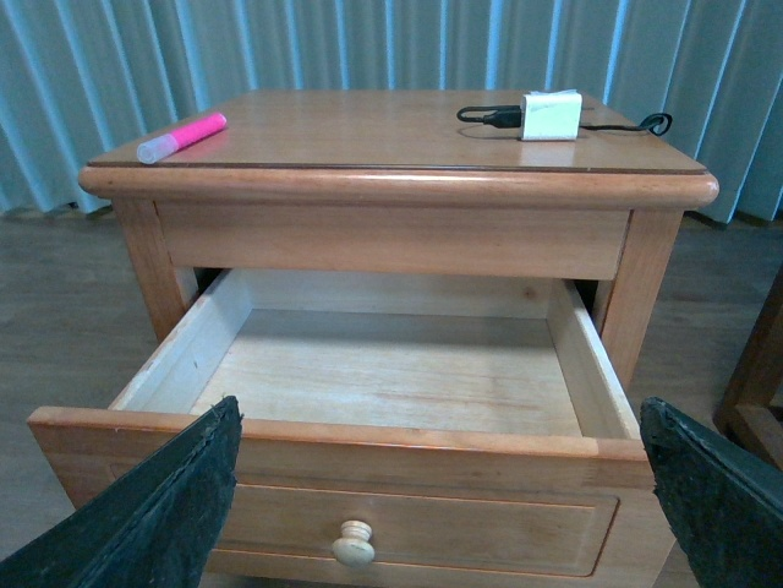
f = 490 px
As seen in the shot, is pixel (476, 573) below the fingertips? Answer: Yes.
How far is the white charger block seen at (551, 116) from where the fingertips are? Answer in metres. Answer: The gap is 0.379 metres.
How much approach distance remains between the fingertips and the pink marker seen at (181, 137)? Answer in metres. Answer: I'd say 0.355 metres.
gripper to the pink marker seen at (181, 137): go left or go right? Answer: Left!
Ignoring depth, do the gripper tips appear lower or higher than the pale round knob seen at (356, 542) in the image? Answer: In the image, the gripper tips appear higher than the pale round knob seen at (356, 542).
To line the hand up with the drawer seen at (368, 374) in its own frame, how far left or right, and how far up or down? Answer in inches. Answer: Aligning the claw with the drawer seen at (368, 374) in the gripper's own frame takes 1.2 inches left and 8.5 inches down.
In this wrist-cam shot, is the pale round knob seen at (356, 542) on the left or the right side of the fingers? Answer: That's left.
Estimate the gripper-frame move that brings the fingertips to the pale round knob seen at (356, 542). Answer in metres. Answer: You'd move 0.028 metres left, 0.185 metres down and 0.092 metres forward.
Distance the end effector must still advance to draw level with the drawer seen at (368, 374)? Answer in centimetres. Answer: The drawer seen at (368, 374): 28.1 centimetres.
